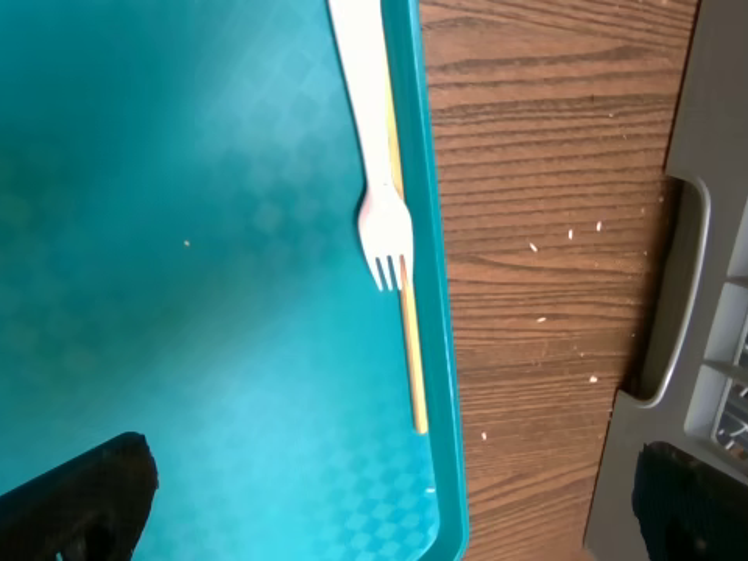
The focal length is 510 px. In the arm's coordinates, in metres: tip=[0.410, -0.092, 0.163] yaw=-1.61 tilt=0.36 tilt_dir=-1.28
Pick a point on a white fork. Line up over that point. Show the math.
White fork: pixel (357, 59)
Going straight down, the gripper lands at: (279, 241)
Error right in the image ≈ 0.037 m
Error up in the image ≈ 0.081 m
Image right, in the arm's axes = (cos(yaw), sin(yaw)) = (cos(-1.61), sin(-1.61)) = (-0.039, -0.999)
Image up, in the arm's axes = (-sin(yaw), cos(yaw)) = (0.999, -0.039)
Move = error right · image right + error up · image up = 0.037 · (-0.039, -0.999) + 0.081 · (0.999, -0.039) = (0.079, -0.040) m
Target = tip + move = (0.410, -0.092) + (0.079, -0.040) = (0.489, -0.132) m
Distance to move = √(0.079² + (-0.040)²) = 0.089 m
Lined up before moving (within 0.02 m)? 0.089 ≥ 0.02, so no
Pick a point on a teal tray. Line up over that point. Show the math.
Teal tray: pixel (136, 290)
Going straight down, the gripper lands at: (279, 241)
Error right in the image ≈ -0.064 m
Error up in the image ≈ -0.018 m
Image right, in the arm's axes = (cos(yaw), sin(yaw)) = (cos(-1.61), sin(-1.61)) = (-0.039, -0.999)
Image up, in the arm's axes = (-sin(yaw), cos(yaw)) = (0.999, -0.039)
Move = error right · image right + error up · image up = -0.064 · (-0.039, -0.999) + (-0.018) · (0.999, -0.039) = (-0.015, 0.065) m
Target = tip + move = (0.410, -0.092) + (-0.015, 0.065) = (0.395, -0.027) m
Distance to move = √((-0.015)² + 0.065²) = 0.067 m
Lined up before moving (within 0.02 m)? 0.067 ≥ 0.02, so no
